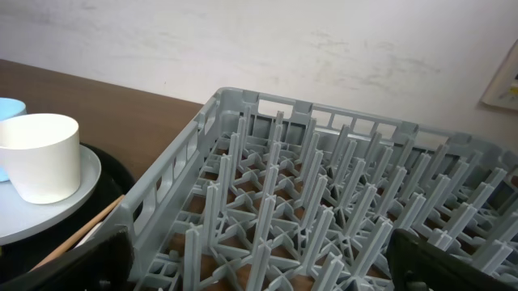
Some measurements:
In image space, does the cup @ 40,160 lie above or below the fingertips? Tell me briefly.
The cup @ 40,160 appears above the fingertips in the picture.

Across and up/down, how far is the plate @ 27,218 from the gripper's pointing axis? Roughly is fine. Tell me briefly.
Shift 10 in left and 5 in down.

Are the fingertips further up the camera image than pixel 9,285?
Yes.

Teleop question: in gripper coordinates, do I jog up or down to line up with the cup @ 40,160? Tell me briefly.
Move the gripper down.

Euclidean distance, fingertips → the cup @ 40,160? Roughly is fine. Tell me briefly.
The cup @ 40,160 lies roughly 10 in from the fingertips.

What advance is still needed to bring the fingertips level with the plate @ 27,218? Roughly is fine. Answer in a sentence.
The plate @ 27,218 lies ahead of the gripper tips, along the gripper axis, by 6 in.

